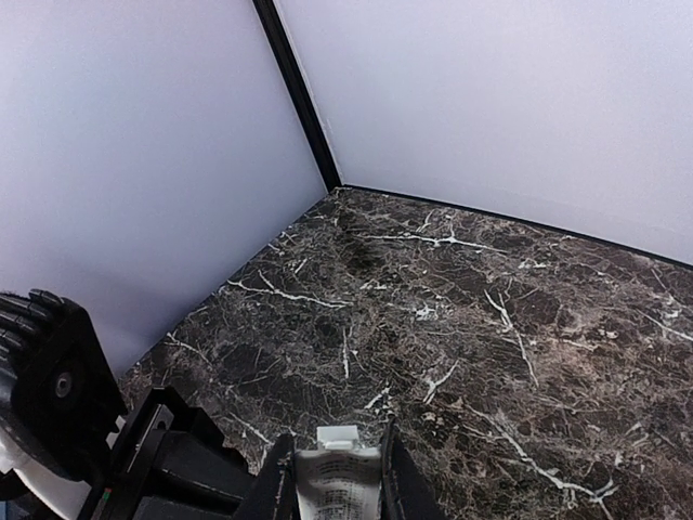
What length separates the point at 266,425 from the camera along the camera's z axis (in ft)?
1.466

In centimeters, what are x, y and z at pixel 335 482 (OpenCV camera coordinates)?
(0.0, 5.1, 7.5)

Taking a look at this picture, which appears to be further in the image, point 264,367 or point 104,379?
point 264,367

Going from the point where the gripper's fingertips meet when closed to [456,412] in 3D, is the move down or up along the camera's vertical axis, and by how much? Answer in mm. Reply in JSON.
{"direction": "down", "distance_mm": 120}

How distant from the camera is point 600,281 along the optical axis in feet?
1.438

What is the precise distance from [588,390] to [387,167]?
589 millimetres

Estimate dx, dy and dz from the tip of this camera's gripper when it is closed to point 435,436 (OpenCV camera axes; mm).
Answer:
(110, 142, 278)

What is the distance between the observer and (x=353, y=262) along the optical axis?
64.5 centimetres

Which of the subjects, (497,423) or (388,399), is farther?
(388,399)

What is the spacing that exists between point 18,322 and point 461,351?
457 mm

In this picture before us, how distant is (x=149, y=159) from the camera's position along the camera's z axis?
60.4 centimetres

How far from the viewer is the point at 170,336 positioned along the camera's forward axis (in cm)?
64.8

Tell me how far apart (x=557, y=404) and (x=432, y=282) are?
0.264m

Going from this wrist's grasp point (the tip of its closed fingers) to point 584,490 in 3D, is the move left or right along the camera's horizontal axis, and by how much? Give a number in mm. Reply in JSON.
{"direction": "right", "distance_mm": 245}

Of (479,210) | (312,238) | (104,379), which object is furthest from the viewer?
(312,238)

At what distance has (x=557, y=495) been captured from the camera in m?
0.271

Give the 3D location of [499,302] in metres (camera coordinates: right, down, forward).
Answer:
(0.226, 0.058, 0.479)

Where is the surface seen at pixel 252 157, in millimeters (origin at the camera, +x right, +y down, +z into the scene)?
(-180, -222, 763)

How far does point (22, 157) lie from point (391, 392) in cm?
65.9

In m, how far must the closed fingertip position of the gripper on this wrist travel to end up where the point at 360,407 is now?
0.360

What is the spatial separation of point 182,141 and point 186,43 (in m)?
0.194

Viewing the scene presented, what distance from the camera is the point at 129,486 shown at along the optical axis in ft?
0.332

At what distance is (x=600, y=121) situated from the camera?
0.405m

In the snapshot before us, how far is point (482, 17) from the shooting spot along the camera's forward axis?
1.406 ft

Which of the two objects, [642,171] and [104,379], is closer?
[104,379]

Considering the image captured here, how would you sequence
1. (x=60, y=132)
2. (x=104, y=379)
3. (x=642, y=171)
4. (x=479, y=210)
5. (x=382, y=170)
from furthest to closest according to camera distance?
(x=382, y=170) > (x=479, y=210) > (x=60, y=132) > (x=642, y=171) > (x=104, y=379)

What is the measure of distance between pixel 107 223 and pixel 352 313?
1.490 feet
